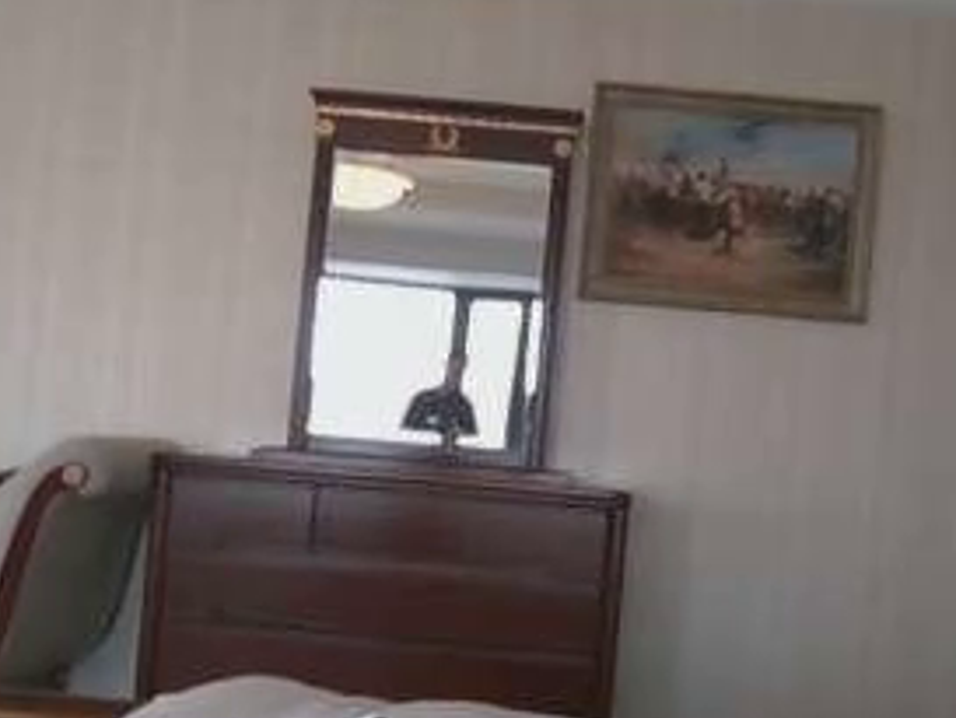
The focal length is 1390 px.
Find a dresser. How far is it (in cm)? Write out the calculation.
Position in the image: (400, 583)
Endpoints: (148, 570), (620, 595)
Size in the image = sqrt((620 - 148)**2 + (595 - 570)**2) = 473 px
Physical size ~ 111.9 cm
Depth = focal length * physical size / size in the image = 1390 * 111.9 / 473 = 328.8 cm
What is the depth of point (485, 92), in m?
3.775
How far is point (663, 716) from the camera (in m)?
3.764
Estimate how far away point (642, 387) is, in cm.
377.6
